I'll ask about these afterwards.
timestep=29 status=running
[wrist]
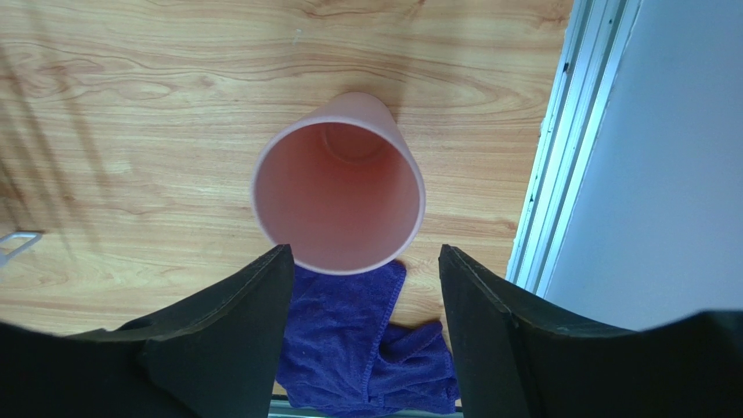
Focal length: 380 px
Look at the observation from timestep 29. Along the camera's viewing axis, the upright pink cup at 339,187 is 10.7in out.
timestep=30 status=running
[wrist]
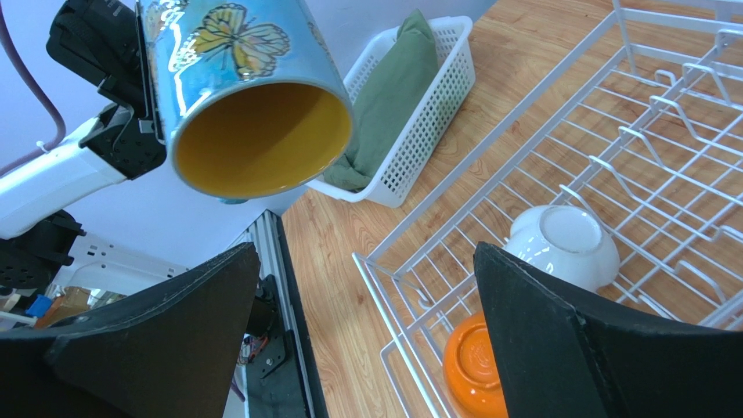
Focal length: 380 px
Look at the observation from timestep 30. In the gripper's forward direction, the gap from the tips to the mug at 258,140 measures 3.1in.
